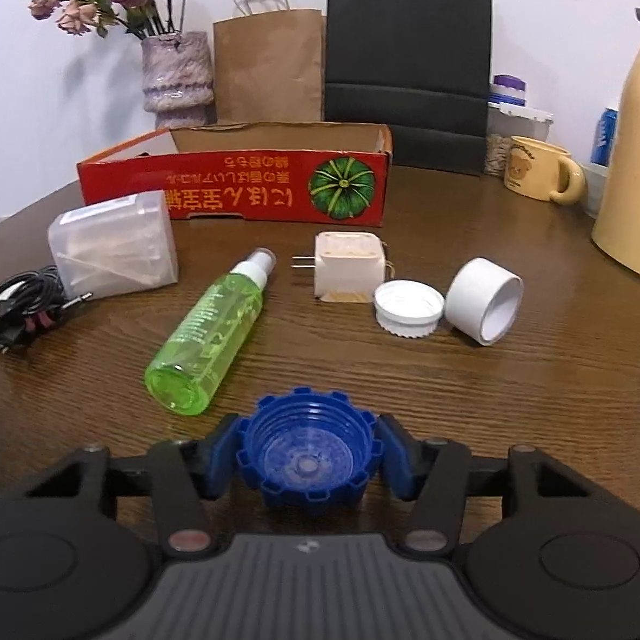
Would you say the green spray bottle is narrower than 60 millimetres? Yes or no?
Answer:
yes
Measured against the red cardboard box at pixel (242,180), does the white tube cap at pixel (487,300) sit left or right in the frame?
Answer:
right
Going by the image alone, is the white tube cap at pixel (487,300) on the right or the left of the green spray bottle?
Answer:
right
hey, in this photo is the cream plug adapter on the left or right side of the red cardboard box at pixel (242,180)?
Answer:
right
